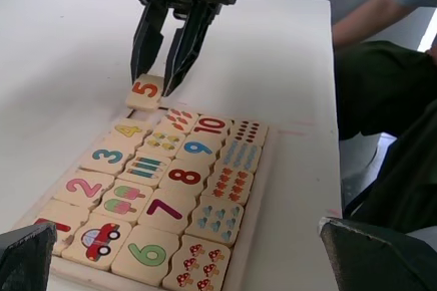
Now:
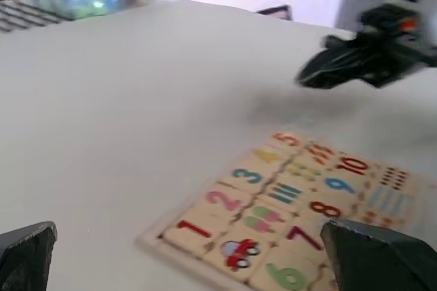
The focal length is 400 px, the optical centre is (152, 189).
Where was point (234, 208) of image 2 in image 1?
[94, 193]
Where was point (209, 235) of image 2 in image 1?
[69, 228]
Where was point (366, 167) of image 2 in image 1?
[222, 124]
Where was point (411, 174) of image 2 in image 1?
[263, 124]
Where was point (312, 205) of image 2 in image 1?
[172, 174]
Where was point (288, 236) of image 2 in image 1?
[148, 211]
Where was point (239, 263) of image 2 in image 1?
[100, 251]
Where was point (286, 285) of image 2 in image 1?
[147, 263]
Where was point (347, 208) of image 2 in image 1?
[205, 170]
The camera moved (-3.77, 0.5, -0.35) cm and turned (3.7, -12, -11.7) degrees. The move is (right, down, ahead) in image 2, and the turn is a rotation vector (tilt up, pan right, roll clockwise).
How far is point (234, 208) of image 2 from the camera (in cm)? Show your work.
Same point in image 1: (94, 193)
Lens distortion: small
With the camera's turn undone = (94, 193) rotated by (-3.7, 12, 11.7) degrees = (175, 215)
Parallax in x = 175 - 234 = -59 px
Pixels from centre = 175 - 152 = 23 px
Depth = (focal length * move right - pixels from centre * move ahead) / parallax = (400 * (-3.77) - 23 * (-0.35)) / (-59) = (-1508 - (-8.05)) / (-59) = -1499.95 / (-59) = 25.4 cm
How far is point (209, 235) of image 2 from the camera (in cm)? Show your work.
Same point in image 1: (69, 228)
Lens distortion: small
With the camera's turn undone = (69, 228) rotated by (-3.7, 12, 11.7) degrees = (144, 244)
Parallax in x = 144 - 209 = -65 px
Pixels from centre = 144 - 152 = -8 px
Depth = (focal length * move right - pixels from centre * move ahead) / parallax = (400 * (-3.77) - (-8) * (-0.35)) / (-65) = (-1508 - 2.8) / (-65) = -1510.8 / (-65) = 23.2 cm
